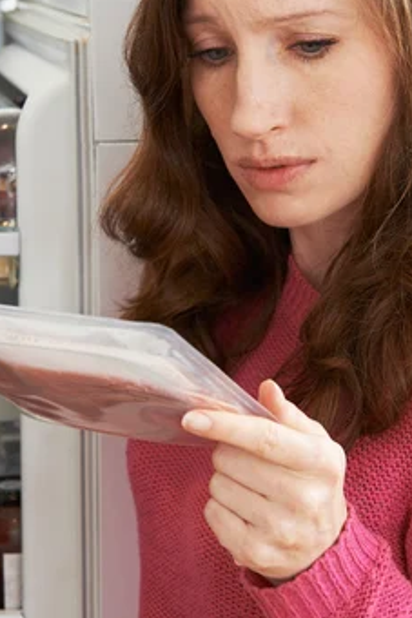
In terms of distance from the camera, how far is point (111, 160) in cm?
138

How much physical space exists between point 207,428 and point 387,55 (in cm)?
35

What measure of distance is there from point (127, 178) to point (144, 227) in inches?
1.8

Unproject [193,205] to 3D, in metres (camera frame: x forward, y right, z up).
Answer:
(1.30, -0.01, 0.09)

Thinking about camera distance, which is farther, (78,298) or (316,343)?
(78,298)

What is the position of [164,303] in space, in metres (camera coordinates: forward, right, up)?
(1.31, -0.04, 0.00)

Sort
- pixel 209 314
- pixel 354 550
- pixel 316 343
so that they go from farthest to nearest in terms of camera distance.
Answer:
pixel 209 314, pixel 316 343, pixel 354 550

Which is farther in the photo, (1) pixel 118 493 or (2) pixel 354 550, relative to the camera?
(1) pixel 118 493

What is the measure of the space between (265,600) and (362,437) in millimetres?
170

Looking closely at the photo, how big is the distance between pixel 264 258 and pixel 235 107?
0.24 meters

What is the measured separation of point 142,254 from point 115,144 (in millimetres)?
114

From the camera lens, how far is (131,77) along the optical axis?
1.24m

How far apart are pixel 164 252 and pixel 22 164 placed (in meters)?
0.18

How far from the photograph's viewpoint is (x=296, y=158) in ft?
3.52

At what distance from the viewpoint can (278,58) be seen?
41.9 inches

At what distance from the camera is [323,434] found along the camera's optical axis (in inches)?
35.0

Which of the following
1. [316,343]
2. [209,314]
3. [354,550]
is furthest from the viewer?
[209,314]

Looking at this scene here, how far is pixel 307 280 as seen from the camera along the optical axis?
1.23 m

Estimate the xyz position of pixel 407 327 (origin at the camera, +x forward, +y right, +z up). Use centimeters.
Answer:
(106, 14, -1)

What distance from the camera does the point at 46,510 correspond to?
146 cm

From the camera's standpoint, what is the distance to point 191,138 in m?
1.27

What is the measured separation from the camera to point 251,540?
35.8 inches

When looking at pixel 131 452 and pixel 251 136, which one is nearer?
pixel 251 136
